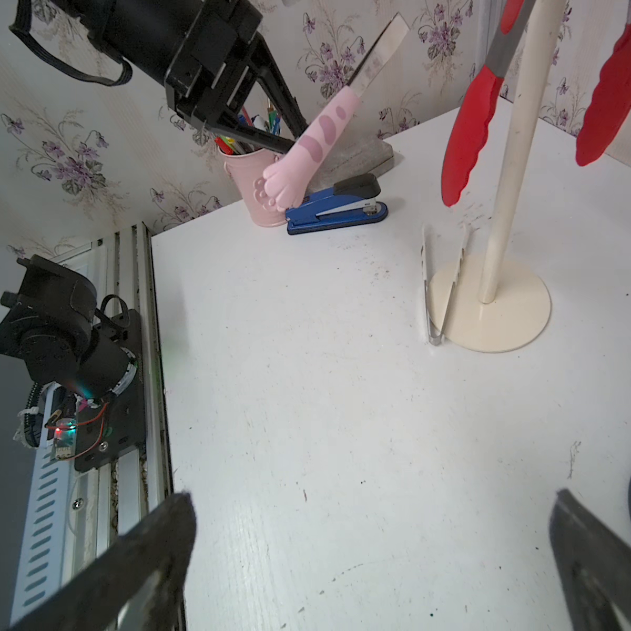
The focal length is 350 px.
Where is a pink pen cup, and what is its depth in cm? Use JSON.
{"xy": [244, 167], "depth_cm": 49.4}
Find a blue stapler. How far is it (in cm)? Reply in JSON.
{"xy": [338, 206], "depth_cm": 53.0}
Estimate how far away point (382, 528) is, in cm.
30.2
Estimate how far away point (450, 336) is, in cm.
40.1
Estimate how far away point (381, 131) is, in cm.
72.3
